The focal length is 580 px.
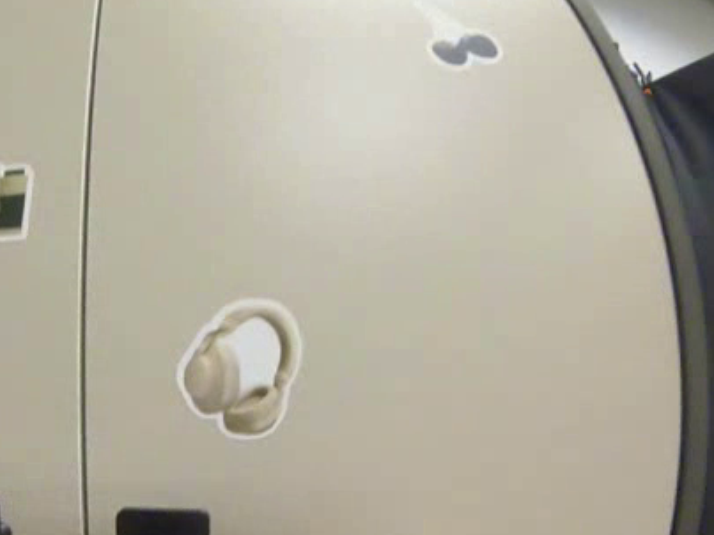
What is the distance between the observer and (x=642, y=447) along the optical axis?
223mm

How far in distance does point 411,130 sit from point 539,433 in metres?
0.150

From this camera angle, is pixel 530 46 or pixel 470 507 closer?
pixel 470 507

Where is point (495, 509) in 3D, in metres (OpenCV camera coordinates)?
(0.061, 0.102, 0.203)

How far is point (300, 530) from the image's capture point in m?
0.186

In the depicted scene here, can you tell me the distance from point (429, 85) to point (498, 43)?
0.197ft

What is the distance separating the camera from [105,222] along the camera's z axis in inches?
8.21

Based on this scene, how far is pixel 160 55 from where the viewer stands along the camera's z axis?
0.239m

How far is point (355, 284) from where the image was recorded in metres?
0.218

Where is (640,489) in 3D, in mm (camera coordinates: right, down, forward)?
(137, 99, 217)

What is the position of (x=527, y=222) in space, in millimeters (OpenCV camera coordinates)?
(75, -24, 241)

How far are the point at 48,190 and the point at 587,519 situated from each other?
0.276m

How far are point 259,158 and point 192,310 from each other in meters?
0.077

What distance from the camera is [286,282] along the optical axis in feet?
0.700

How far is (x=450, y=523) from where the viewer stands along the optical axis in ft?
0.649

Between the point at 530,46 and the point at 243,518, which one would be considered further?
the point at 530,46

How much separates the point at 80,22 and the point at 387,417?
253 millimetres

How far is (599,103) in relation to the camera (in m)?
0.272

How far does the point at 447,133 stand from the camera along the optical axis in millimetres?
247

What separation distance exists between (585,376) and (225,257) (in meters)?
0.158
